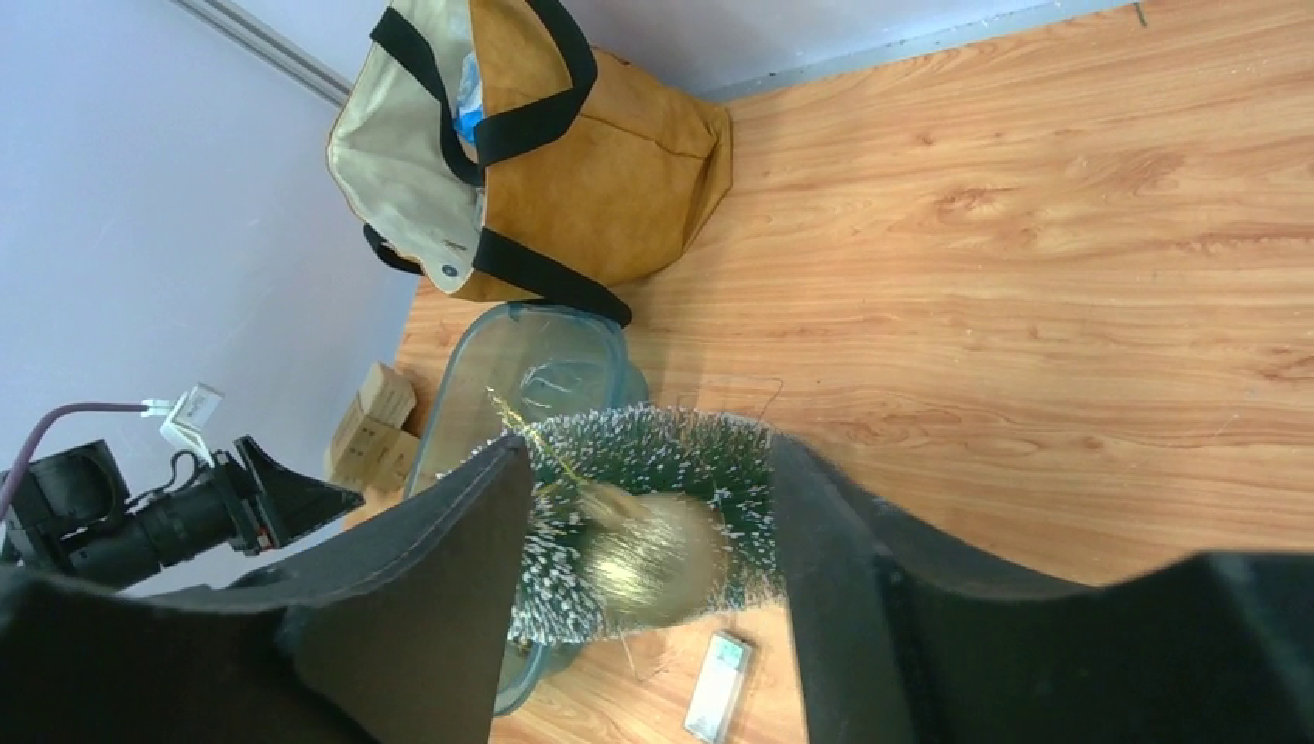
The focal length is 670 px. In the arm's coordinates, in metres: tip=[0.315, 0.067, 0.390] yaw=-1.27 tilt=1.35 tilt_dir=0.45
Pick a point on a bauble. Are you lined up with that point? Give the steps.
Bauble: pixel (659, 558)
Spot straight below the gripper: (974, 591)
Gap right in the picture ≈ -0.021 m
Gap up in the picture ≈ -0.017 m, ignoring height (the point only appears above the landing spot because of the viewpoint)
Picture right, in the arm's axes = (cos(yaw), sin(yaw)) = (cos(-1.27), sin(-1.27)) = (0.296, -0.955)
Picture up, in the arm's axes = (-sin(yaw), cos(yaw)) = (0.955, 0.296)
Move = gap right · picture right + gap up · picture up = -0.021 · (0.296, -0.955) + (-0.017) · (0.955, 0.296) = (-0.022, 0.015) m
Target = tip + move = (0.315, 0.067) + (-0.022, 0.015) = (0.293, 0.082) m
Distance to move = √((-0.022)² + 0.015²) = 0.027 m
Lined up (within 0.02 m)? 0.027 ≥ 0.02, so no
